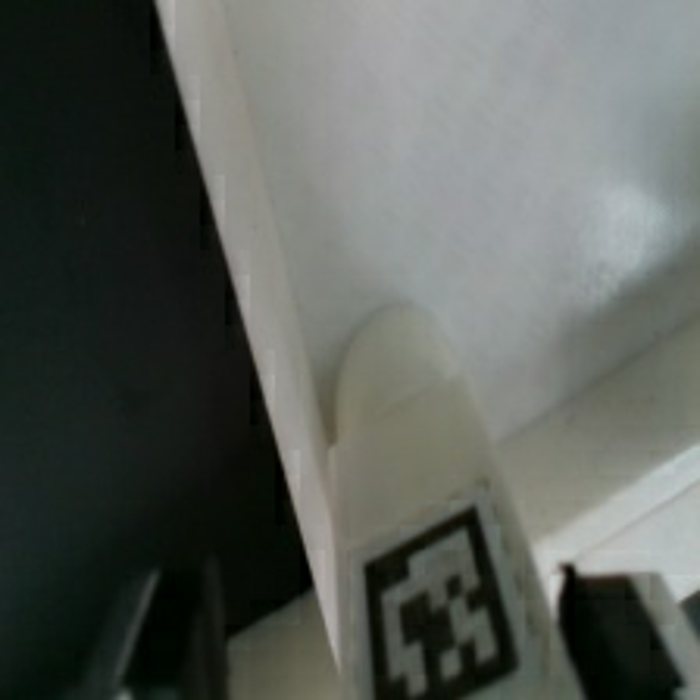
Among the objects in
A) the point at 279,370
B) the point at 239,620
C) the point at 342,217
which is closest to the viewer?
the point at 279,370

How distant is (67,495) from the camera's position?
13.3 centimetres

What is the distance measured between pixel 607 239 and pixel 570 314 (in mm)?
15

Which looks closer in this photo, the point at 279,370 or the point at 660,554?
the point at 279,370

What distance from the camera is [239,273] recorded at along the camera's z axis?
3.79 inches

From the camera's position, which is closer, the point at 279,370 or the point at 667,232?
the point at 279,370

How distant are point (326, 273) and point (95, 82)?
5.8 centimetres

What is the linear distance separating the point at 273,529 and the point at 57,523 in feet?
0.189

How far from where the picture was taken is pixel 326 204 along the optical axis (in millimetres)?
123

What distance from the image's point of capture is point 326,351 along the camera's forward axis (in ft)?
0.433

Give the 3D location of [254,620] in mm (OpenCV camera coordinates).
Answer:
(-30, 47, 150)

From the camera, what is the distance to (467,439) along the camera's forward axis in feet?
0.335

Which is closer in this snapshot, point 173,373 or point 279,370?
point 279,370

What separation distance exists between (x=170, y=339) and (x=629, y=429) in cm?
12.0

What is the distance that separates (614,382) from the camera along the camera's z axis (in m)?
0.142

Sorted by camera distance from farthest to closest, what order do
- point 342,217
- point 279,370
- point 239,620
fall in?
point 239,620, point 342,217, point 279,370

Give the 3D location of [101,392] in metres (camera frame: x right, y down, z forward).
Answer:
(-0.065, 0.007, 0.127)

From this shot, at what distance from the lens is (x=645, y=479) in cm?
12.1

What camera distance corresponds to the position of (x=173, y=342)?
0.127m

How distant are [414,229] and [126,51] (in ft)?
0.232

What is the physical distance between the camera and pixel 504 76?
121 millimetres

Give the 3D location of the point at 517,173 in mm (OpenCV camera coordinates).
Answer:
(42, -25, 127)
